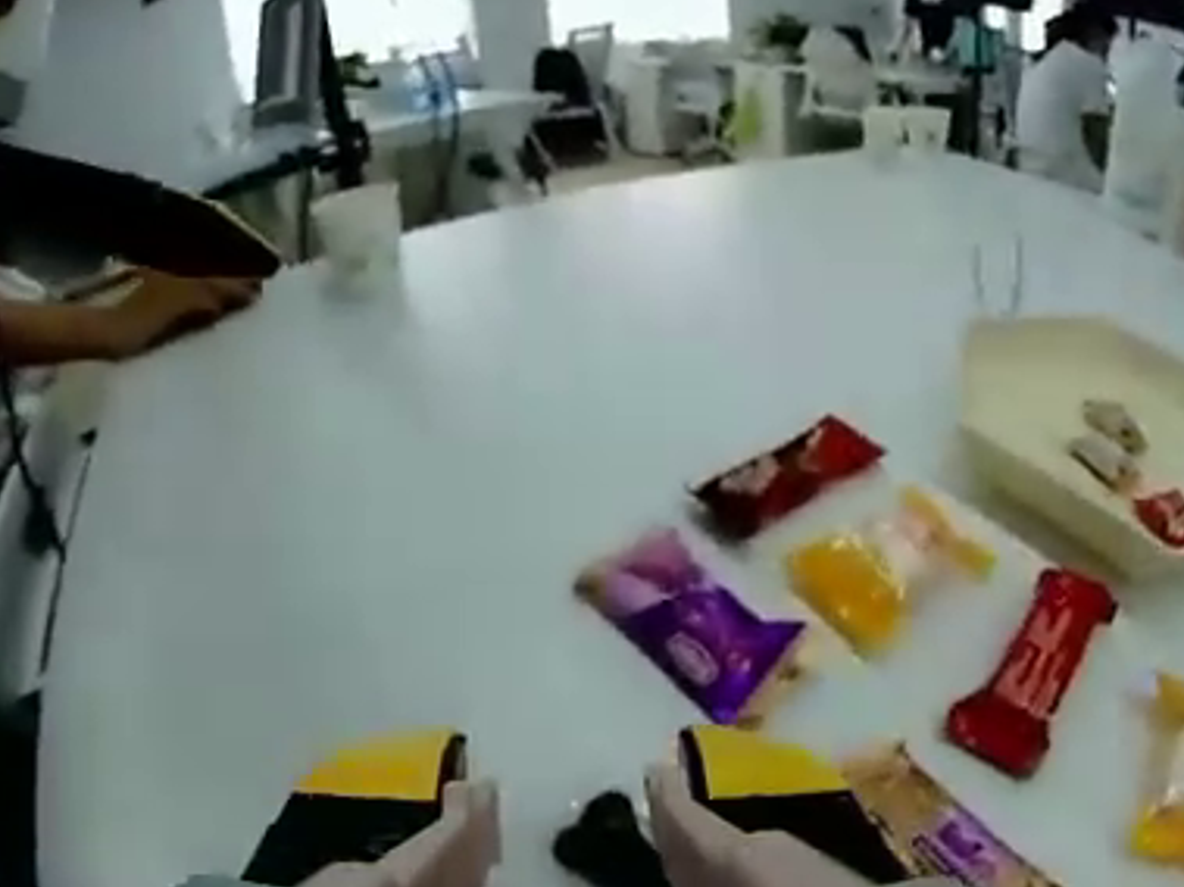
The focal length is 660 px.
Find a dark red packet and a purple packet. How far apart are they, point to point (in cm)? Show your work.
Dark red packet: pixel (760, 491), depth ≈ 25.4 cm
Purple packet: pixel (698, 632), depth ≈ 19.8 cm
Difference across the image ≈ 5.2 cm
Depth difference = 25.4 - 19.8 = 5.6 cm
Straight-line distance = √(difference across the image² + depth difference²) = √(5.2² + 5.6²) = 7.6 cm
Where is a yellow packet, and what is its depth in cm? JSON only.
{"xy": [863, 573], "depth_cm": 20.7}
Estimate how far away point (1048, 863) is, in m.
0.119
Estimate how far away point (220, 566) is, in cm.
26.1
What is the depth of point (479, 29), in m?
4.246
